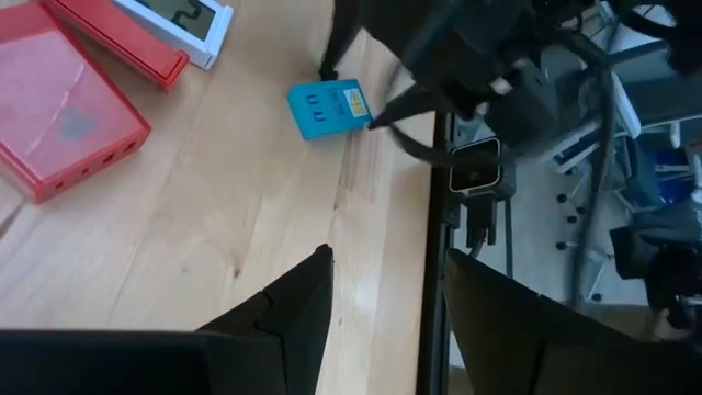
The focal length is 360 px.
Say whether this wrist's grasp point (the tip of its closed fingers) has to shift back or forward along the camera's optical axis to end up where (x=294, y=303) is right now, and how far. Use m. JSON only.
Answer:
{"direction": "back", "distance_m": 0.041}

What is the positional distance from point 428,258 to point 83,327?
22.0 cm

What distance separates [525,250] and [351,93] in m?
2.316

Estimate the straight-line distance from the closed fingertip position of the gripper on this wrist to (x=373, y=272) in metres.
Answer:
0.131

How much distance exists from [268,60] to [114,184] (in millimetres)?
117

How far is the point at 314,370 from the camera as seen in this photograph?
0.081 metres

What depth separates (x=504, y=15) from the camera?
0.489 feet

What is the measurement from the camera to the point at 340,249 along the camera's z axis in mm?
224

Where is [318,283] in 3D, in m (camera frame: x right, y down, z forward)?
(-0.008, 0.019, 0.081)

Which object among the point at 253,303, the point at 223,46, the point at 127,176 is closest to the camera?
the point at 253,303

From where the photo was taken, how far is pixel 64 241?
0.136 m

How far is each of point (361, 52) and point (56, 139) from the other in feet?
0.712

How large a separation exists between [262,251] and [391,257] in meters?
0.098

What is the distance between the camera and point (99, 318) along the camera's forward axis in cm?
13.8

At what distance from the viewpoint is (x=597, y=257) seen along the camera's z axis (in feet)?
8.843

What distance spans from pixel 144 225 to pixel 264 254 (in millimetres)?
59

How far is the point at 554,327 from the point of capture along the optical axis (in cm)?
6.1

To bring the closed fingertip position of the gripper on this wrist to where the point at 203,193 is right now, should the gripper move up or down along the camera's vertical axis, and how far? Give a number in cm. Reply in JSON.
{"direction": "up", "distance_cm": 2.3}

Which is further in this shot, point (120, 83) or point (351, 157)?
point (351, 157)

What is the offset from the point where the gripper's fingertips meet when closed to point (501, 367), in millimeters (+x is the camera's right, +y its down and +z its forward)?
(20, 14, -39)

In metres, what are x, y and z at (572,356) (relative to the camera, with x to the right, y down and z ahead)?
(0.032, 0.023, 0.051)

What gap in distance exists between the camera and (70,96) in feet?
0.410

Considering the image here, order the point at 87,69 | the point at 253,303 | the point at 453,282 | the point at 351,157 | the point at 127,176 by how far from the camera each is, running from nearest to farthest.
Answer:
the point at 253,303
the point at 453,282
the point at 87,69
the point at 127,176
the point at 351,157

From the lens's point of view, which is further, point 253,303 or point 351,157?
point 351,157

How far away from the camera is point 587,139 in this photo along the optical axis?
1.362 m

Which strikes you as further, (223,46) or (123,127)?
(223,46)

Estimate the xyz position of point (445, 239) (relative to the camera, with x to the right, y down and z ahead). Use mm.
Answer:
(75, 32, 293)
